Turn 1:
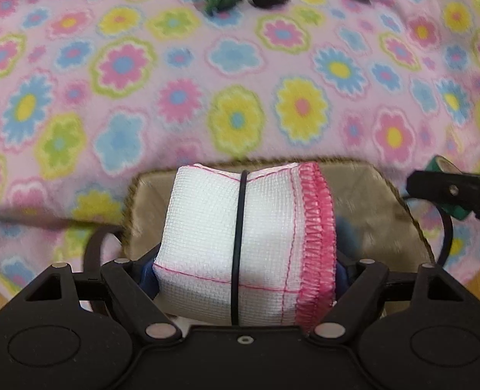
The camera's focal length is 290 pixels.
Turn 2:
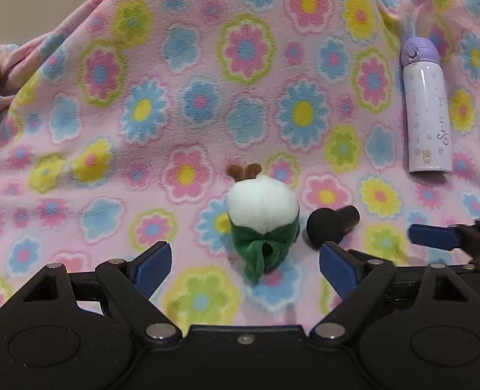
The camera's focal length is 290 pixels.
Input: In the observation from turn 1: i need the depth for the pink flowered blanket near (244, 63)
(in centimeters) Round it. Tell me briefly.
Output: Roughly 26 cm.
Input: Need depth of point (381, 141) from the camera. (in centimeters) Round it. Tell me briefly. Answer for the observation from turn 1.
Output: The depth is 27 cm.
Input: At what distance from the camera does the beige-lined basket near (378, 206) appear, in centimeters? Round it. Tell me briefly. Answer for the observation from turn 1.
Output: It's about 25 cm away.
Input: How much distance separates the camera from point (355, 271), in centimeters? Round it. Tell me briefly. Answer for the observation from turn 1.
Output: Roughly 10 cm.
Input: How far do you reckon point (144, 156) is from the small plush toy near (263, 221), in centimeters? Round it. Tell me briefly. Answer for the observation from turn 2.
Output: Approximately 17 cm.
